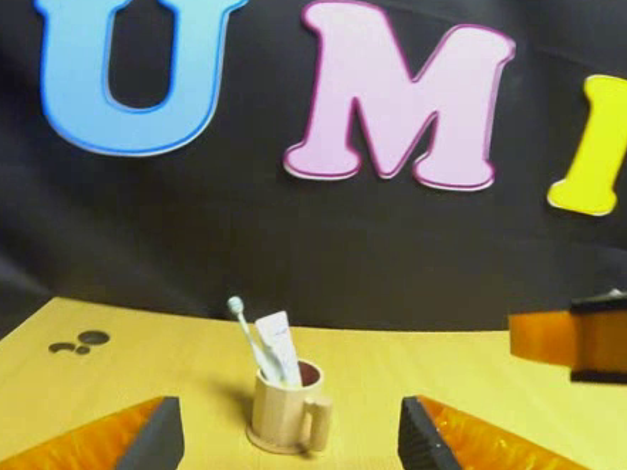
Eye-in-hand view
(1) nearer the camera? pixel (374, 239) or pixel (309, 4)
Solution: Pixel (309, 4)
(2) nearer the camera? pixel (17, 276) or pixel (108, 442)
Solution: Pixel (108, 442)
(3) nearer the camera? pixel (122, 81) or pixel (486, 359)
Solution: Pixel (122, 81)
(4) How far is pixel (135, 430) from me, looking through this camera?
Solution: 12.1 cm
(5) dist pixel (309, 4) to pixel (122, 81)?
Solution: 31.1 cm
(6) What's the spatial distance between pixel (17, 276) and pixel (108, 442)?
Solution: 73.0 cm
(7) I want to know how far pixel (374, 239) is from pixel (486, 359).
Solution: 32.0 cm
